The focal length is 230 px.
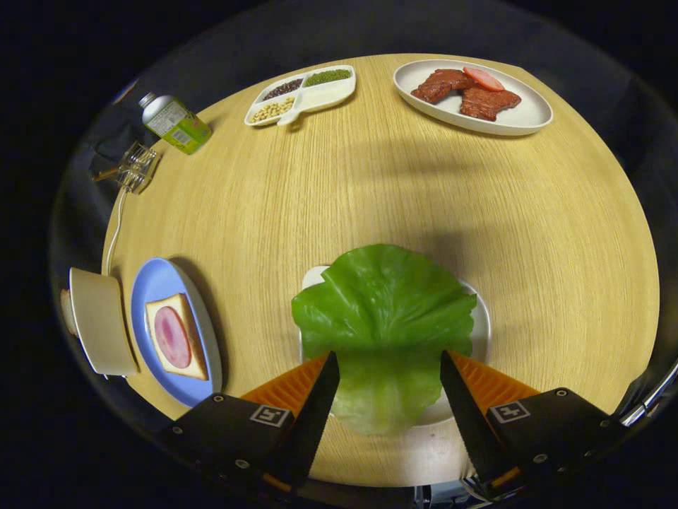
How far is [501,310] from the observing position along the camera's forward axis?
13.7cm

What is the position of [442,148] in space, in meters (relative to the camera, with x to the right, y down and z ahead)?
(0.091, -0.117, 0.181)

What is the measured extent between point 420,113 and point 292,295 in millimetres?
249

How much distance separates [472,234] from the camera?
157 mm

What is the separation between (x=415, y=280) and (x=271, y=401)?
11.5cm

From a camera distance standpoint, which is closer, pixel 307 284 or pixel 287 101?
pixel 307 284

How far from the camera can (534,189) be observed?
14.6 cm

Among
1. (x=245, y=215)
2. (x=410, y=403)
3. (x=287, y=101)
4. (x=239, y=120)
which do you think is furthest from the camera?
(x=239, y=120)

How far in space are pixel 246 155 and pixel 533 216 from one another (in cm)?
32.2

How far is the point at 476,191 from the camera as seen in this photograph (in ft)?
0.535

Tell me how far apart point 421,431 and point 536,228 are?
0.738ft

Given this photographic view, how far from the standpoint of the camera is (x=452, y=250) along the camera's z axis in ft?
0.521

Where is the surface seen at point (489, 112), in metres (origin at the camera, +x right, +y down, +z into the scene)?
(0.142, -0.175, 0.157)

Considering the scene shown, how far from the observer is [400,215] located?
17.7cm

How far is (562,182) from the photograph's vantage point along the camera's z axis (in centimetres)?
13.7

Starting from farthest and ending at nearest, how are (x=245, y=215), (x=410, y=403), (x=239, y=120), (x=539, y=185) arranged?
1. (x=239, y=120)
2. (x=245, y=215)
3. (x=539, y=185)
4. (x=410, y=403)

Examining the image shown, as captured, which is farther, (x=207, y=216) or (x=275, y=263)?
(x=207, y=216)

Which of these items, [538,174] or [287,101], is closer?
[538,174]

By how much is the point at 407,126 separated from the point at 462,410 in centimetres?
27.0

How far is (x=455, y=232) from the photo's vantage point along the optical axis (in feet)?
0.528

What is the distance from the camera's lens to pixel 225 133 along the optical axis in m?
0.294

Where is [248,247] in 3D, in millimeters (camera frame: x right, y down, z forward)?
(-88, -9, 214)

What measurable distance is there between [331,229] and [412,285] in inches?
3.45
